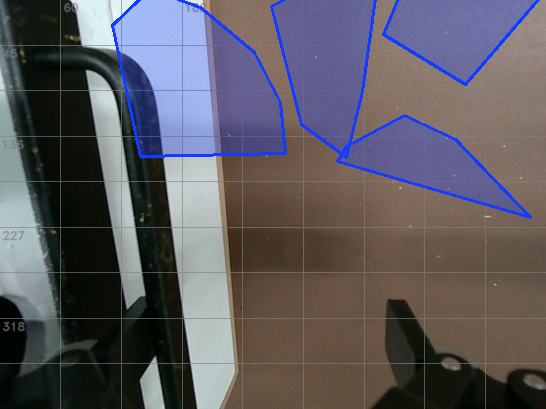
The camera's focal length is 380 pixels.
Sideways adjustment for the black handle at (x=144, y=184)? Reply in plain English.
The lateral offset of the black handle at (x=144, y=184) from the gripper fingertips is 3.8 cm left.

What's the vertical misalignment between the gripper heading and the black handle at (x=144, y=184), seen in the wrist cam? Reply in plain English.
In the wrist camera image, the vertical offset of the black handle at (x=144, y=184) from the gripper's pointing line is 6.4 cm up.

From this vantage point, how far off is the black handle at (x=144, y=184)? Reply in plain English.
The depth of the black handle at (x=144, y=184) is 11.8 cm.

